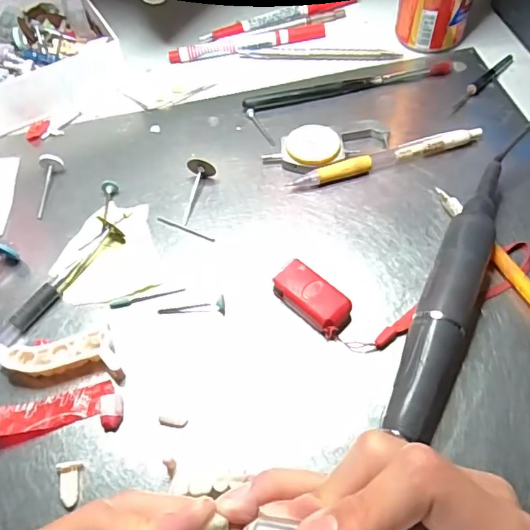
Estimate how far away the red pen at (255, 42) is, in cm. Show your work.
Edges: (168, 57), (325, 29)
True span across the view ≈ 13.7 cm
Span in pixels = sqrt((325 - 168)^2 + (57 - 29)^2) = 159 px
Focal length ≈ 500 px
Distance from the camera = focal length * true span / span in pixels = 500 * 13.7 / 159 = 43.1 cm
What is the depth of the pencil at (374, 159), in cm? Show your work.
Edges: (286, 185), (482, 132)
True span across the view ≈ 14.1 cm
Span in pixels = sqrt((482 - 286)^2 + (185 - 132)^2) = 203 px
Distance from the camera = focal length * true span / span in pixels = 500 * 14.1 / 203 = 34.7 cm
